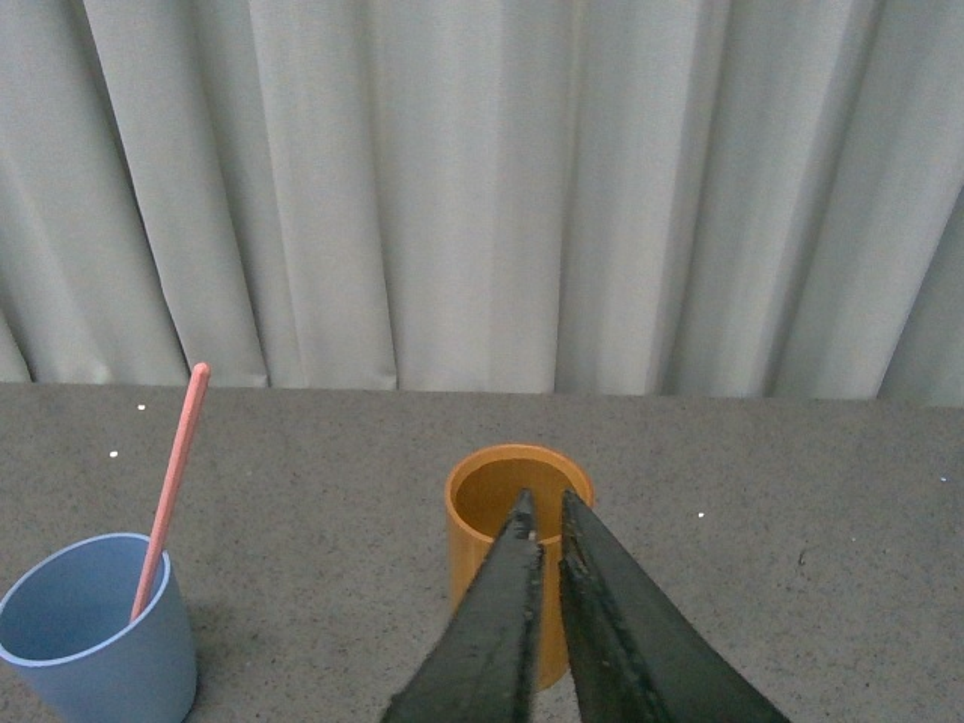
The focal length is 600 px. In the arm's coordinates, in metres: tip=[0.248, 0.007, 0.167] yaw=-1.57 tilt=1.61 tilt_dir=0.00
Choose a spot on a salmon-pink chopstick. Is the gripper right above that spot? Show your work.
Salmon-pink chopstick: at (202, 372)
Spot straight below the gripper: below the picture
Offset right in the picture ≈ -0.133 m
Offset up in the picture ≈ 0.153 m
Picture right, in the arm's axes = (cos(yaw), sin(yaw)) = (cos(-1.57), sin(-1.57)) = (0.001, -1.000)
Picture up, in the arm's axes = (-sin(yaw), cos(yaw)) = (1.000, 0.001)
Move = offset right × picture right + offset up × picture up = -0.133 × (0.001, -1.000) + 0.153 × (1.000, 0.001) = (0.153, 0.133) m
Goal = tip + move = (0.248, 0.007) + (0.153, 0.133) = (0.401, 0.140) m
Distance to move = √(0.153² + 0.133²) = 0.203 m
Lined up (within 0.02 m)? 0.203 ≥ 0.02, so no
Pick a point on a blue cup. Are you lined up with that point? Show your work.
Blue cup: at (98, 666)
Spot straight below the gripper: below the picture
Offset right in the picture ≈ -0.195 m
Offset up in the picture ≈ 0.104 m
Picture right, in the arm's axes = (cos(yaw), sin(yaw)) = (cos(-1.57), sin(-1.57)) = (0.001, -1.000)
Picture up, in the arm's axes = (-sin(yaw), cos(yaw)) = (1.000, 0.001)
Move = offset right × picture right + offset up × picture up = -0.195 × (0.001, -1.000) + 0.104 × (1.000, 0.001) = (0.104, 0.195) m
Goal = tip + move = (0.248, 0.007) + (0.104, 0.195) = (0.352, 0.202) m
Distance to move = √(0.104² + 0.195²) = 0.221 m
Lined up (within 0.02 m)? 0.221 ≥ 0.02, so no
